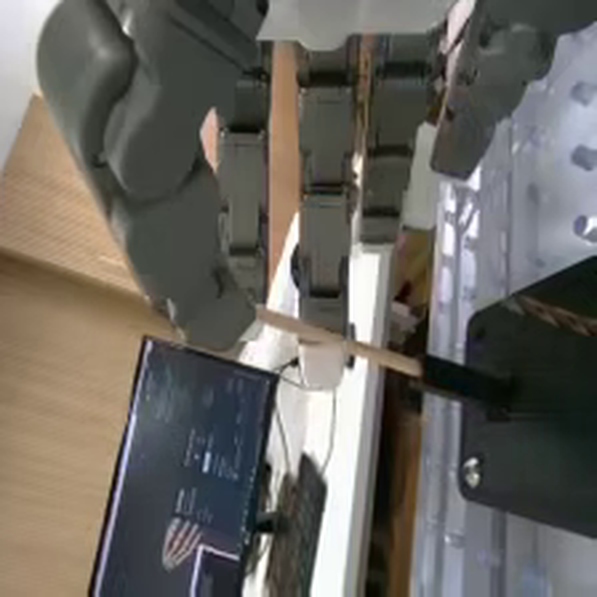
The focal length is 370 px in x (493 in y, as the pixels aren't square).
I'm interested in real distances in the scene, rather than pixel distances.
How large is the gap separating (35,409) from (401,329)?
2.399 metres

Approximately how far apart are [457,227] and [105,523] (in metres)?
0.886

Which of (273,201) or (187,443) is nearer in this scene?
(187,443)

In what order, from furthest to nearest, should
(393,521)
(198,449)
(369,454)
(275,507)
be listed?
1. (393,521)
2. (275,507)
3. (198,449)
4. (369,454)

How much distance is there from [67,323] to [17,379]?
0.382 m

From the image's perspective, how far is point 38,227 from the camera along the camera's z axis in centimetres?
228.5

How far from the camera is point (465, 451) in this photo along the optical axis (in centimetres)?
18.1

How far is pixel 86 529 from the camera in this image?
2254 mm

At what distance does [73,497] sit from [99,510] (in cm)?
17.4

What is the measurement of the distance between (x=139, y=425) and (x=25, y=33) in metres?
2.620

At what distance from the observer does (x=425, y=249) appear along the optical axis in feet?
6.699

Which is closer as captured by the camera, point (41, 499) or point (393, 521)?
point (393, 521)

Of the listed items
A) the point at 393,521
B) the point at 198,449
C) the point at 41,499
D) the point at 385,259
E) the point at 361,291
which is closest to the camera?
the point at 385,259

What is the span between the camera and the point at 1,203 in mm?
2261

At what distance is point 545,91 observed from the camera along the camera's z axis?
20.1 cm

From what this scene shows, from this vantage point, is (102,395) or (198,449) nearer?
(198,449)

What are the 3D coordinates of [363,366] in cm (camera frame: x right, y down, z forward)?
(9.4, 8.0, 55.8)

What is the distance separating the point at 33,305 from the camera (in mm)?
2413

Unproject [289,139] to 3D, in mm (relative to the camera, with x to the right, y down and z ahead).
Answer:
(-107, -957, 2949)

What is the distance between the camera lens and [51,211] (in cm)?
232.2

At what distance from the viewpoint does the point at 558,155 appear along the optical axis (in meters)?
0.179

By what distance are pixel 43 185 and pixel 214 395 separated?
220.7 centimetres

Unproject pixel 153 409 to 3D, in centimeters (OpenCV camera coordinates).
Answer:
(-34.6, 19.6, 84.4)
